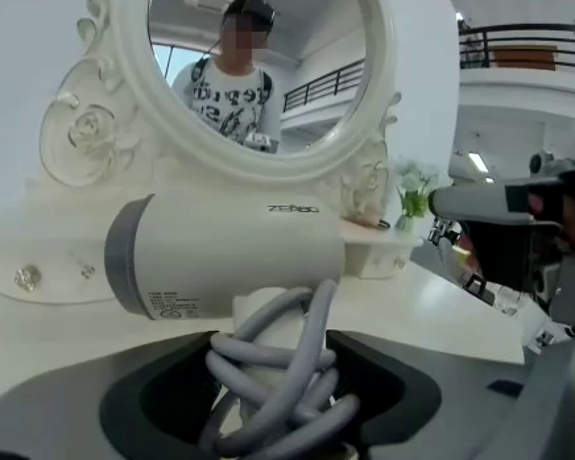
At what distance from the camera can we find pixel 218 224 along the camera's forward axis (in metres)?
0.09

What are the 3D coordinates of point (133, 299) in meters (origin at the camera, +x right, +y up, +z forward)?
(-0.075, -0.034, 0.078)

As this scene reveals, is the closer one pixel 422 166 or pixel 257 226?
pixel 257 226

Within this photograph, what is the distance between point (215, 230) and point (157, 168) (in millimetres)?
234

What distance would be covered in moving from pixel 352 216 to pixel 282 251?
375 mm

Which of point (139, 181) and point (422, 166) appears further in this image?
point (422, 166)

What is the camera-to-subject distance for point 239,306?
0.278 ft

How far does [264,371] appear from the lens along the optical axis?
0.219 feet

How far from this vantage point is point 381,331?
0.771 ft

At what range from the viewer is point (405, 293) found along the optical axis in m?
0.35

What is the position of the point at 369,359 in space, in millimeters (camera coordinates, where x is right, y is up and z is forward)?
(28, -43, 58)

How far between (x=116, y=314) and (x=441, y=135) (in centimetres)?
100.6

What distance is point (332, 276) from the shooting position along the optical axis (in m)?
0.10

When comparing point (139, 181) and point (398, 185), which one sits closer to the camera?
point (139, 181)

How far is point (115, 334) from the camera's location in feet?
0.45

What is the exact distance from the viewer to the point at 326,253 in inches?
3.79

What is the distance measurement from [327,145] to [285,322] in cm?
35.2
